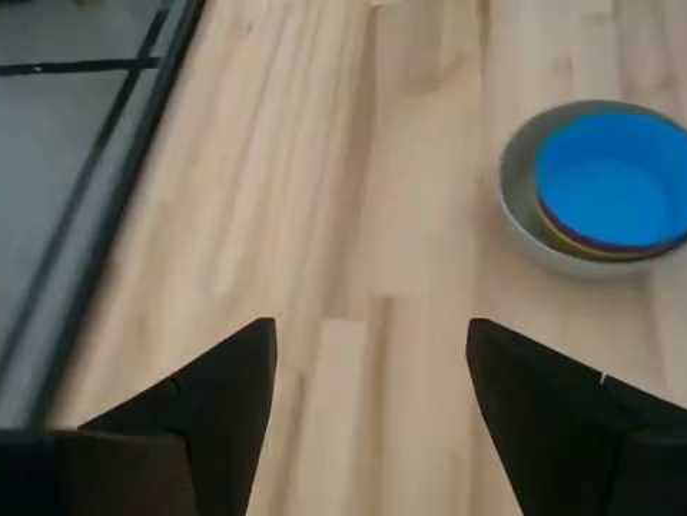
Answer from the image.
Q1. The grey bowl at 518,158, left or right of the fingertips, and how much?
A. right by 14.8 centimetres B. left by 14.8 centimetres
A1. A.

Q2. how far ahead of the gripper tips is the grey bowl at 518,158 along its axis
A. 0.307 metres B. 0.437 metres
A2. A.

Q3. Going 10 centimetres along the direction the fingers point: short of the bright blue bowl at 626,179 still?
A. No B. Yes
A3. B.

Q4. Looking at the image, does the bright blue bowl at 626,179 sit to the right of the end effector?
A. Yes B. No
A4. A.

